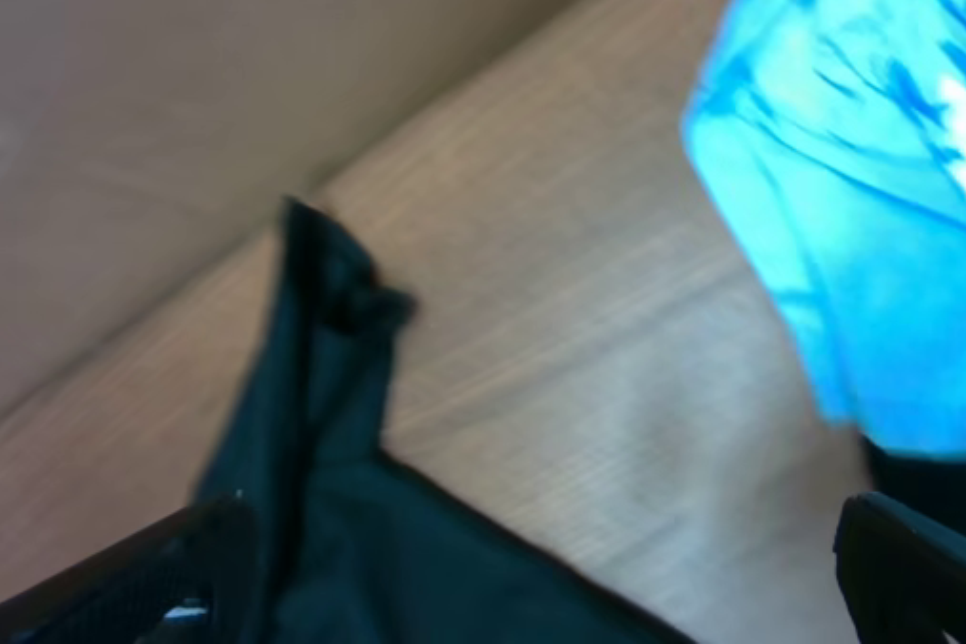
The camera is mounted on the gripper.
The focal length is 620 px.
State the up/down offset of the black cloth near (389, 566) from the gripper's pointing line in the end effector's frame. Report lengths in cm. Use a full sentence.
Seen from the wrist camera, the black cloth near (389, 566) sits off the gripper axis vertically, at 19.0 cm down.

How far does the hand have to reach forward to get level with the black cloth near (389, 566)? Report lengths in cm. Use a full sentence.
The gripper's remaining advance to be level with the black cloth near (389, 566) is 16.2 cm.

How far left or right of the fingertips is the black cloth near (389, 566)? Report lengths in cm. Use a full sentence.
With respect to the gripper tips, the lateral displacement of the black cloth near (389, 566) is 8.3 cm to the left.

